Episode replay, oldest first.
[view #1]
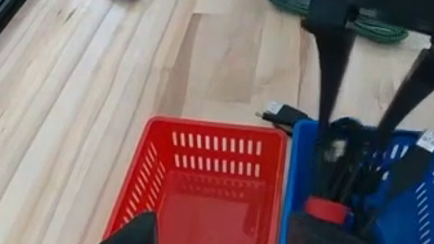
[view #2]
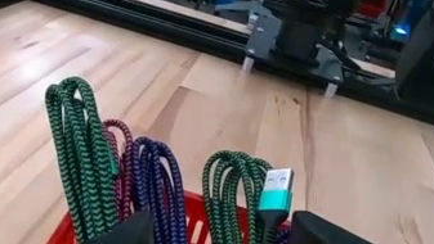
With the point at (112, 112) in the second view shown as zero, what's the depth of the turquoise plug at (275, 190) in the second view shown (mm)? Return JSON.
{"estimate_mm": -180}
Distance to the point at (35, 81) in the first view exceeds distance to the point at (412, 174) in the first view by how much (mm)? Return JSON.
{"estimate_mm": 193}
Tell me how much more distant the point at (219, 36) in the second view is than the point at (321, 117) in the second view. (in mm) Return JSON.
{"estimate_mm": 98}
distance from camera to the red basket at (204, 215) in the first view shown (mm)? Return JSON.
{"estimate_mm": 343}
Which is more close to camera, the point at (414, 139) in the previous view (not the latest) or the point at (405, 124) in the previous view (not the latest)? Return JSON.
{"estimate": "point at (414, 139) in the previous view (not the latest)"}
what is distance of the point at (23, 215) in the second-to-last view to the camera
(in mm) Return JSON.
{"estimate_mm": 353}
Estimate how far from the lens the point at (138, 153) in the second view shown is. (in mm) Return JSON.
{"estimate_mm": 180}
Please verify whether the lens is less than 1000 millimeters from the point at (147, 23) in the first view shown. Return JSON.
{"estimate": true}
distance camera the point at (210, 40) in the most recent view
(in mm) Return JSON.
{"estimate_mm": 549}
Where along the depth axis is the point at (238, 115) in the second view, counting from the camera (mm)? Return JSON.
{"estimate_mm": 424}
